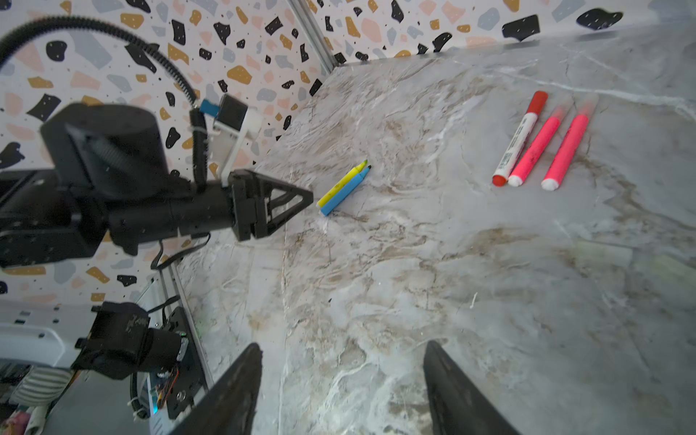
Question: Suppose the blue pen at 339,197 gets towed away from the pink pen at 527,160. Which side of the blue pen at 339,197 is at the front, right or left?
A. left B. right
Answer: A.

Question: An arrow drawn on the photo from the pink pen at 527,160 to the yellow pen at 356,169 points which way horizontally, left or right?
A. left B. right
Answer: A.

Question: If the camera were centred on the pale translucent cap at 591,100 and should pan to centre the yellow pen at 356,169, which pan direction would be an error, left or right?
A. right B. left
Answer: A.

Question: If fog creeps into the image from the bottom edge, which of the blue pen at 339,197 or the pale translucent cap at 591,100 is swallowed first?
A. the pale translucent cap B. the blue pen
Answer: B.

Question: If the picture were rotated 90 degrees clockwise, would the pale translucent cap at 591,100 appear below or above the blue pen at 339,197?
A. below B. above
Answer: A.

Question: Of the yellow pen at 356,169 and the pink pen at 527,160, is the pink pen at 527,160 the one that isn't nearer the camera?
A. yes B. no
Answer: B.

